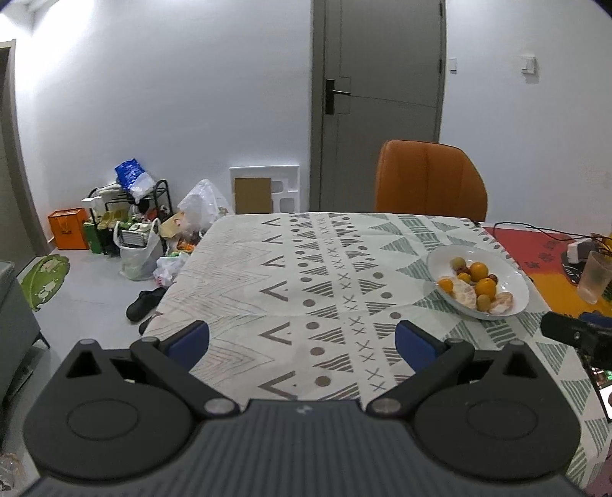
What's the z-distance of pixel <270, 177> from the camera?
=> 179 cm.
What's the z-distance of pixel <304, 26> from the camera?
=> 130 cm.
What's the z-distance of pixel <404, 135> from the camera?
=> 168 cm.
What's the z-distance of pixel <382, 365> from the camera?
=> 32 cm.
